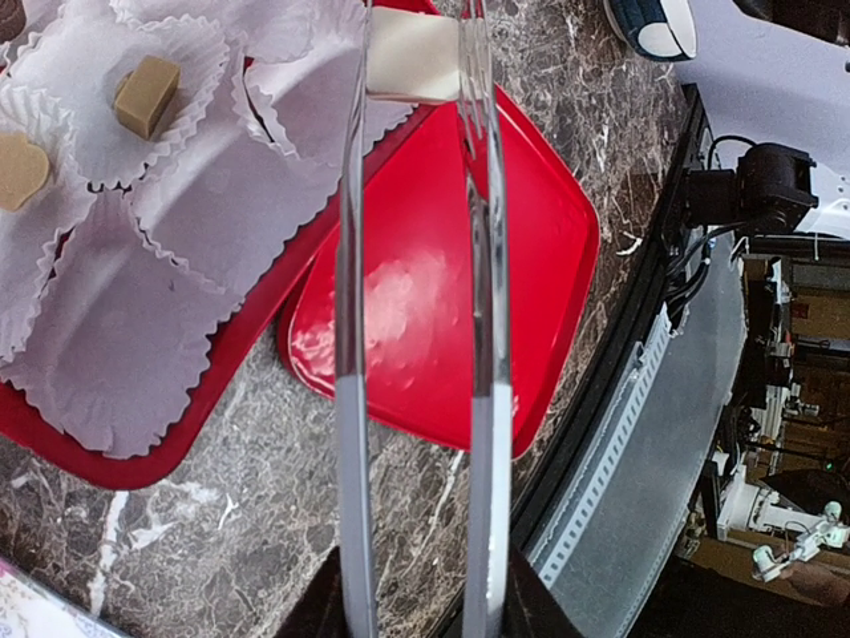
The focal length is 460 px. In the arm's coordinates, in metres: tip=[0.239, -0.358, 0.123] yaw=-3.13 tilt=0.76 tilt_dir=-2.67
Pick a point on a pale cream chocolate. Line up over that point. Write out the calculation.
Pale cream chocolate: pixel (146, 92)
Spot straight below the gripper: (253, 435)
Gap right in the picture ≈ -0.043 m
Gap up in the picture ≈ 0.127 m
Picture right, in the arm's axes = (cos(yaw), sin(yaw)) = (cos(-3.13), sin(-3.13)) = (-1.000, -0.012)
Picture up, in the arm's axes = (-sin(yaw), cos(yaw)) = (0.012, -1.000)
Move = gap right × picture right + gap up × picture up = -0.043 × (-1.000, -0.012) + 0.127 × (0.012, -1.000) = (0.045, -0.126) m
New position = tip + move = (0.239, -0.358) + (0.045, -0.126) = (0.284, -0.484) m
Distance to move = √(0.045² + (-0.126)²) = 0.134 m
Lined up already (within 0.02 m)? 0.134 ≥ 0.02, so no
